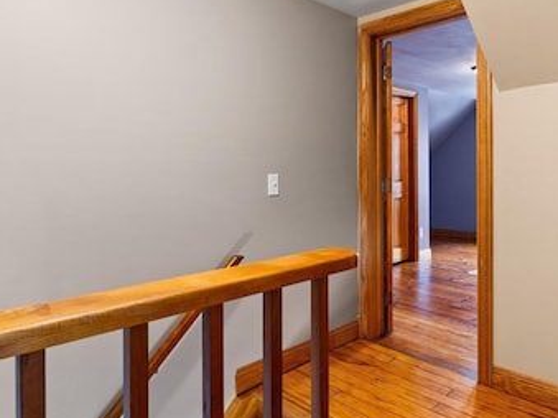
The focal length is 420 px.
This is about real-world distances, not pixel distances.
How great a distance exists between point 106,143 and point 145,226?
38 cm

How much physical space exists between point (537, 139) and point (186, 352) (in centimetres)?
192

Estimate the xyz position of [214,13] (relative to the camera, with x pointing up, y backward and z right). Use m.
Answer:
(0.95, -2.00, -0.30)

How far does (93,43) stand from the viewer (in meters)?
1.69

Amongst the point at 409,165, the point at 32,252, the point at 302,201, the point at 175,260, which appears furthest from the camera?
the point at 409,165

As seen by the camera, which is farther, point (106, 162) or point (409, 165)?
point (409, 165)

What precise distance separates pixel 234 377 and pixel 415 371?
0.98 metres

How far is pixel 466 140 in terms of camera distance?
20.5ft

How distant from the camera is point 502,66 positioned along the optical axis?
189 cm

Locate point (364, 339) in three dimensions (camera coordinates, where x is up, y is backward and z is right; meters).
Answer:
(-0.83, -2.82, 0.57)

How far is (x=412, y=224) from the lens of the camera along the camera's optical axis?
4.99m

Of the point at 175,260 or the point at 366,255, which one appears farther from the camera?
the point at 366,255

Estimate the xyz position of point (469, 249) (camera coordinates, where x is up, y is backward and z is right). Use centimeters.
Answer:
(-53, -577, 268)

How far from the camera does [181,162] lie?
1971 mm

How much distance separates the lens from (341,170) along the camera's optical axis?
8.68 ft

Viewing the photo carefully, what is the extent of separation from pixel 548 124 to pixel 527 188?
32 centimetres

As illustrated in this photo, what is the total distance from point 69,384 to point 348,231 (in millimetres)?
1635

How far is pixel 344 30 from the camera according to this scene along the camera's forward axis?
2574 mm

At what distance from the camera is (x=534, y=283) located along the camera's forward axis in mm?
2005

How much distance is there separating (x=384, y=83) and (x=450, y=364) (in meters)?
1.76

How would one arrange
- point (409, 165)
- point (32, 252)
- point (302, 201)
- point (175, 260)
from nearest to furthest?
1. point (32, 252)
2. point (175, 260)
3. point (302, 201)
4. point (409, 165)

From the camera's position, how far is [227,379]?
2199 millimetres
